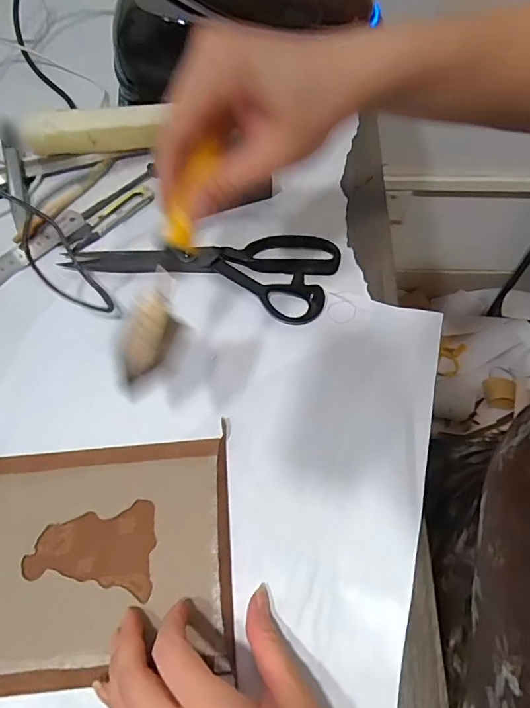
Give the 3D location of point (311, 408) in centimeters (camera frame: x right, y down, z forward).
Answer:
(3.7, 4.4, 36.7)

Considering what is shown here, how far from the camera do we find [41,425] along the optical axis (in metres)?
0.353

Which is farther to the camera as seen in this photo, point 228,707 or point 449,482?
point 449,482

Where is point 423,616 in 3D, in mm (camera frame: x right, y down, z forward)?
(104, 172, 300)

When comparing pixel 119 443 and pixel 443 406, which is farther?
pixel 443 406

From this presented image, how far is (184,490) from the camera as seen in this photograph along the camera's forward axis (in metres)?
0.337

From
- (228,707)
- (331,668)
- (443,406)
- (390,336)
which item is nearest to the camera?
(228,707)

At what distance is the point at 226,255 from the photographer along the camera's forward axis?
0.422 m

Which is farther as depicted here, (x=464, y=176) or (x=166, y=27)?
(x=464, y=176)

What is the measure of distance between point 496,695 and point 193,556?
0.627 feet

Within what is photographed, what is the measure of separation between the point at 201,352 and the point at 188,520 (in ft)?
0.443

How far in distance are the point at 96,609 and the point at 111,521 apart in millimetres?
55

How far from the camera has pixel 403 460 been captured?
34.3cm

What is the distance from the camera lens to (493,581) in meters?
0.224

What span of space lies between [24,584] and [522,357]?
4.166 feet

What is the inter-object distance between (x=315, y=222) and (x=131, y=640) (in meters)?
0.364

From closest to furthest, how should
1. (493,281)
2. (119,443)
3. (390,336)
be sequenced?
(119,443) → (390,336) → (493,281)

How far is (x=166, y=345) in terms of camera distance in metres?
0.276

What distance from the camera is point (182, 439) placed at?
1.160ft

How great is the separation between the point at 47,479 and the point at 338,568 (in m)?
0.220

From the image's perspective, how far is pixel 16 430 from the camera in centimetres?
35.2

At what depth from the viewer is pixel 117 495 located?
33.5cm

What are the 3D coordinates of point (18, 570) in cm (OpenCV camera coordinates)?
(-16.8, 14.7, 31.2)
